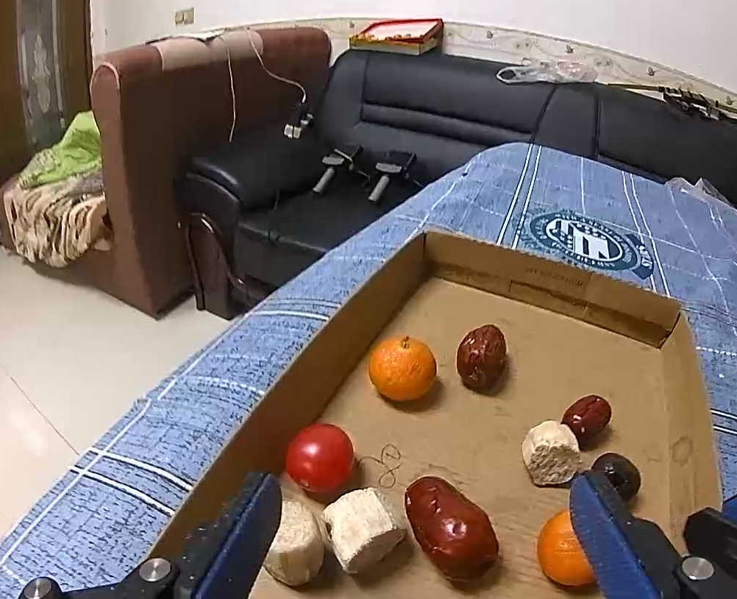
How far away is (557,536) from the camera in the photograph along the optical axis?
14.6 centimetres

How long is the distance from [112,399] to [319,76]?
141.0 cm

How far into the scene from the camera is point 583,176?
23.66 inches

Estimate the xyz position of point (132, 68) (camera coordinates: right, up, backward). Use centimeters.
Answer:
(-69.4, 67.7, -105.2)

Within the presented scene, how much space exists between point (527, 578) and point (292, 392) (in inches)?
5.37

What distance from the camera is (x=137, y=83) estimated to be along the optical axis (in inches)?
42.74

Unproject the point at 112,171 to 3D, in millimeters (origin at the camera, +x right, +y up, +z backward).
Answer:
(-814, 422, -1230)

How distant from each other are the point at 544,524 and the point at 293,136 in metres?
1.570

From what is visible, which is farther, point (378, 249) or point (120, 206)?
point (120, 206)

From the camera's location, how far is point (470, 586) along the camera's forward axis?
0.496ft

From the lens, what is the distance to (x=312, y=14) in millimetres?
1724

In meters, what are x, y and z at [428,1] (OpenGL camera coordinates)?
(0.188, 1.172, -1.477)

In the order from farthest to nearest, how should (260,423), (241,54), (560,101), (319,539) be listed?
(241,54) → (560,101) → (260,423) → (319,539)

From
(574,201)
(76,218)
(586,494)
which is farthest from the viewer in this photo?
(76,218)

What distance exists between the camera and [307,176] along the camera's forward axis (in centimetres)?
141.9

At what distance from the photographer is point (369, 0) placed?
158.0cm

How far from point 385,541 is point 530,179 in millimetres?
522

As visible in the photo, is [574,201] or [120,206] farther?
[120,206]

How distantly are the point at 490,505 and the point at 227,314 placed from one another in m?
1.456

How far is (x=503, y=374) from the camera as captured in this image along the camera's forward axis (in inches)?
10.15

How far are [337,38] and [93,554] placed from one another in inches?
79.17

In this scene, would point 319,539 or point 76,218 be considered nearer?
point 319,539

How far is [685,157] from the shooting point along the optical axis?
3.531 ft
